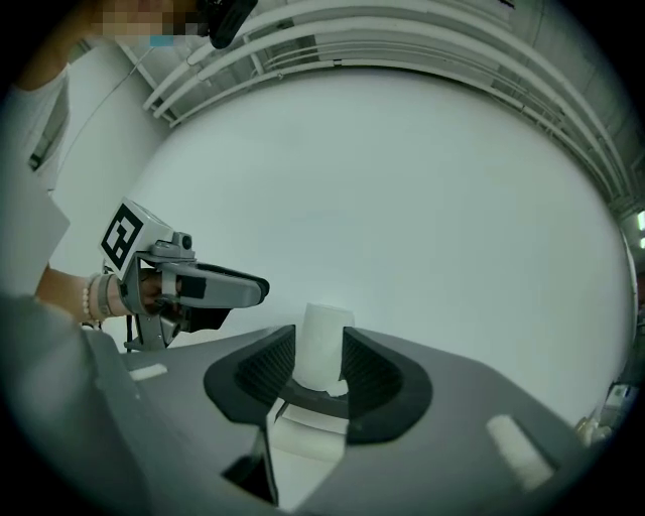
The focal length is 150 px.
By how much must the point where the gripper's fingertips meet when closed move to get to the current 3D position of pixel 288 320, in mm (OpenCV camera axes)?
(-50, 57, 131)

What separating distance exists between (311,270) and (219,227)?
26.2cm

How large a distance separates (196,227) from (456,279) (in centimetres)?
61.0

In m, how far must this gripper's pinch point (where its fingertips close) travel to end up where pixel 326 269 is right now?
0.154

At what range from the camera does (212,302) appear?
11.1 centimetres

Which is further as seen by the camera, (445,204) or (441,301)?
(445,204)

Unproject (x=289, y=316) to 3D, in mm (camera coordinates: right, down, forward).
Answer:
(-55, 104, 241)

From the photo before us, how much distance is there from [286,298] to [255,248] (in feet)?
0.402

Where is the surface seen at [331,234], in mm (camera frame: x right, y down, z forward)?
(15, -37, 276)

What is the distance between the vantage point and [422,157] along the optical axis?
30.3 cm

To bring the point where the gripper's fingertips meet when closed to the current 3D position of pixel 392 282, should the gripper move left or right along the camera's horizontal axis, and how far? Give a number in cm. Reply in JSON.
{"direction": "right", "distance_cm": 12.0}

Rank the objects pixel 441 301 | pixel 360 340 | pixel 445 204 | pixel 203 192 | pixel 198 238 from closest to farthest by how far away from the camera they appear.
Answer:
pixel 360 340 < pixel 441 301 < pixel 445 204 < pixel 198 238 < pixel 203 192

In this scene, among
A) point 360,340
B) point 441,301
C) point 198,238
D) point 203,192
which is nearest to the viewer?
point 360,340

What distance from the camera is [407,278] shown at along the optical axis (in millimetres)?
230

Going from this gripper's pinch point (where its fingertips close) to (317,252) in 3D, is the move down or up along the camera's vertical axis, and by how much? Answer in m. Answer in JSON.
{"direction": "up", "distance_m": 0.057}

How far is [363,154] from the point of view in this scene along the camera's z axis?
0.330 m

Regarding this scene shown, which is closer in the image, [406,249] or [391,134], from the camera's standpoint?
[406,249]

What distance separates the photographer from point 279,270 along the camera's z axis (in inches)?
10.63

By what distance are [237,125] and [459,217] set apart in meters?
0.890

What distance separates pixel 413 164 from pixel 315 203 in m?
0.253

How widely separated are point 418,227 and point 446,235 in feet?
0.193

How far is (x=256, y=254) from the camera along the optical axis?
288 mm

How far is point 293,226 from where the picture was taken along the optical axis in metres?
0.294

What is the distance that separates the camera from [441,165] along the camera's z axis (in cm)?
28.7

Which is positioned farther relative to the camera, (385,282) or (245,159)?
(245,159)

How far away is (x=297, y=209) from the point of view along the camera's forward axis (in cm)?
30.6

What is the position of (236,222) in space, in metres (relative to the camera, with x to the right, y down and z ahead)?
(-0.201, -0.075, 0.323)
